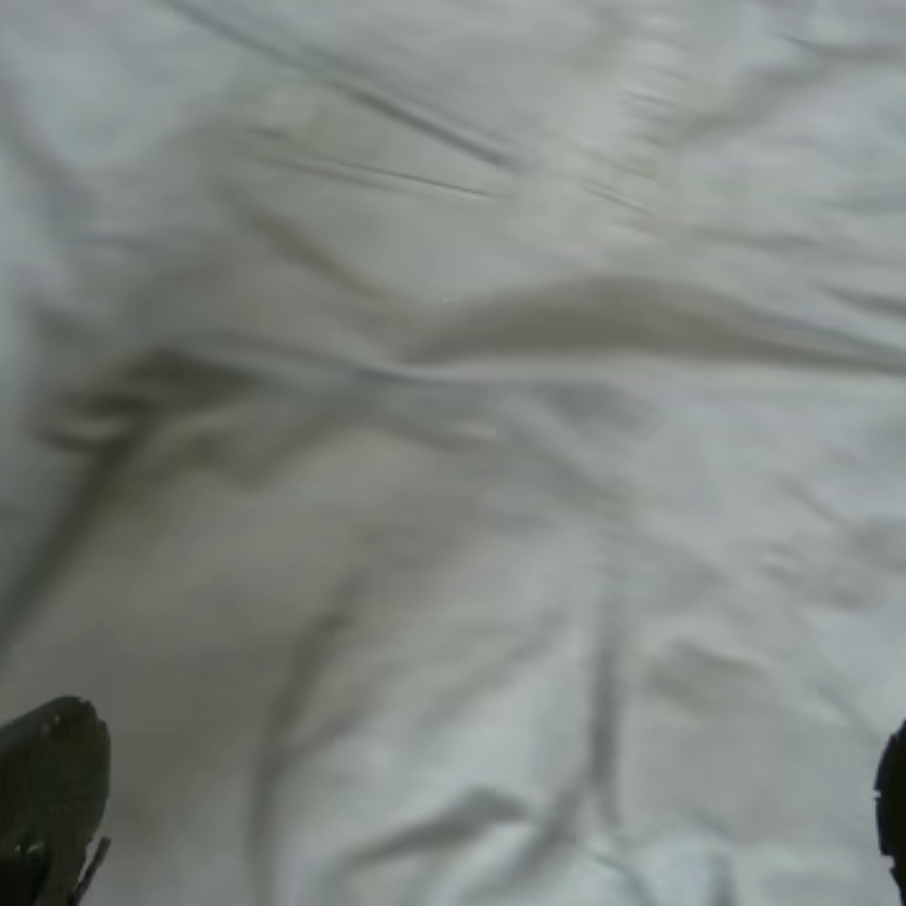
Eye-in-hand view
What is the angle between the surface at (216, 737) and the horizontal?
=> 0 degrees
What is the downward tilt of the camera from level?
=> 78 degrees
